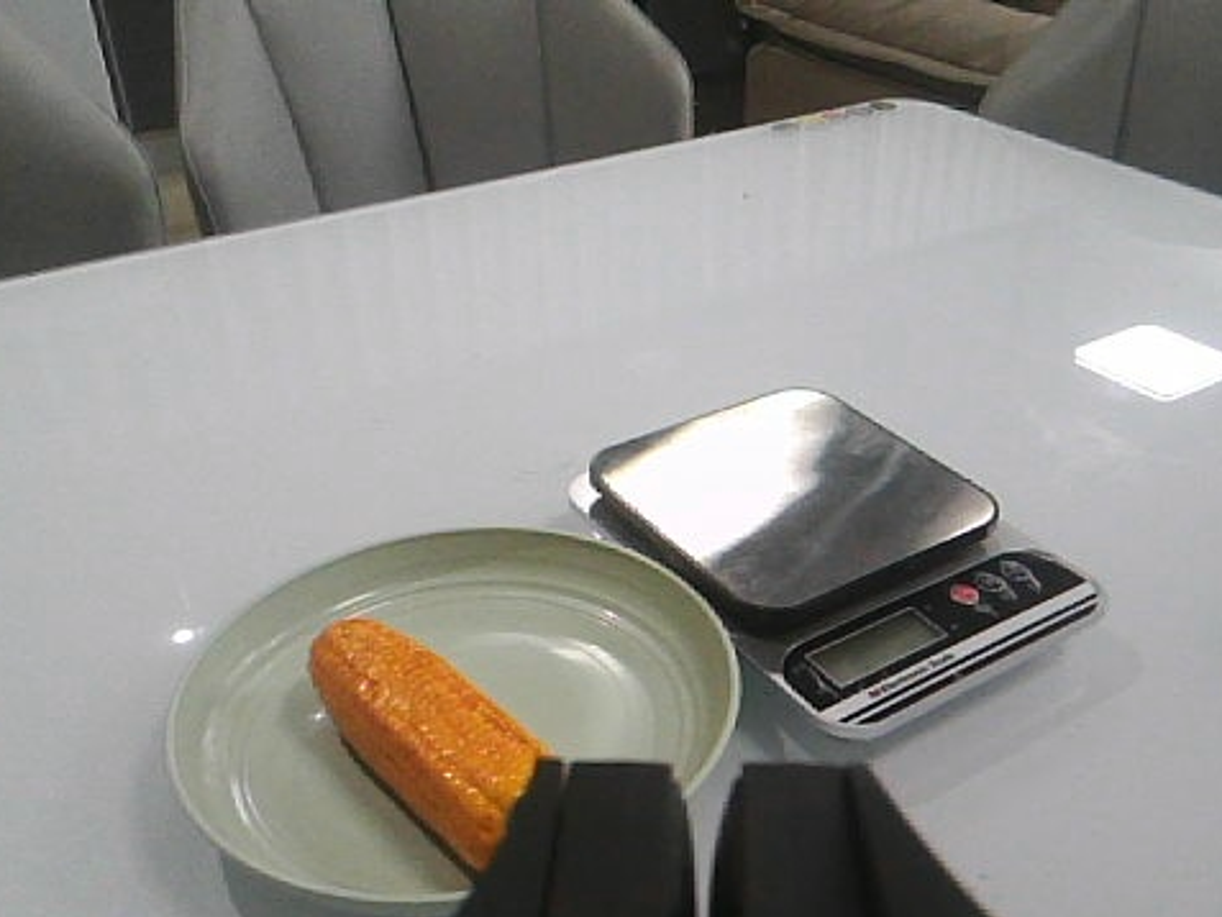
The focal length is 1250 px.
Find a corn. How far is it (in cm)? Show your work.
Location: (426, 738)
Edge pixels: (377, 779), (468, 678)
Size in pixels = √((468 - 377)² + (779 - 678)²) = 136 px
True size ≈ 4.4 cm
Distance from the camera = focal length × true size / size in pixels = 1250 × 4.4 / 136 = 40.4 cm
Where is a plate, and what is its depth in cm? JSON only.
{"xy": [628, 644], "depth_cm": 49.1}
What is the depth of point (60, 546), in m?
0.565
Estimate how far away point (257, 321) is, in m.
0.761
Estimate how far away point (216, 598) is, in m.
0.535
